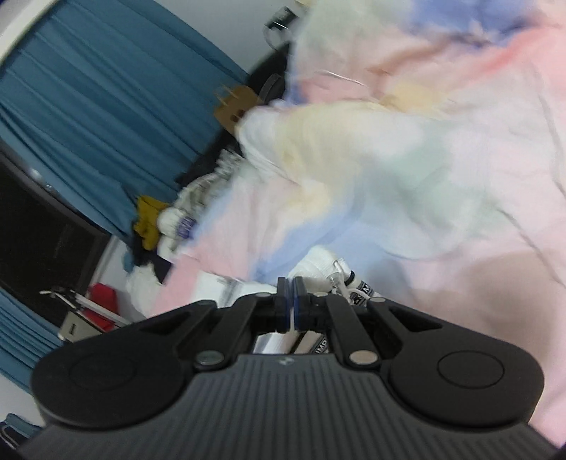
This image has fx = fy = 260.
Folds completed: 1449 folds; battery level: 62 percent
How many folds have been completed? 1449 folds
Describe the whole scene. A black gripper reaches over a large rumpled cloth in soft pink, blue, white and yellow, with a smaller black-and-white patterned fabric near its fingers. The view is tilted, and blue curtains hang in the background on the left. Assorted items, including something yellow and something red, are in the background between the cloth and the curtains.
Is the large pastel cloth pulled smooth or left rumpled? It is rumpled, with soft folds and creases.
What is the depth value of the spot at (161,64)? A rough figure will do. About 1.4 metres.
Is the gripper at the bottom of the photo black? Yes, it's black.
